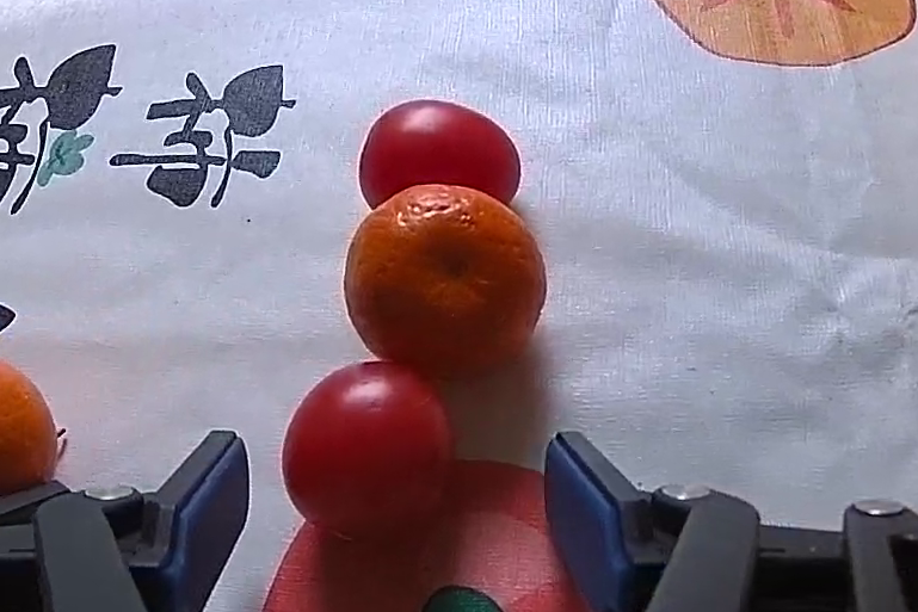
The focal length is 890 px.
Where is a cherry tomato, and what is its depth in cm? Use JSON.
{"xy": [426, 140], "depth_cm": 19.4}
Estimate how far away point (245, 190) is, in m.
0.230
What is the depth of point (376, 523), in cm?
15.5
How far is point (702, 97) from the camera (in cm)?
21.4
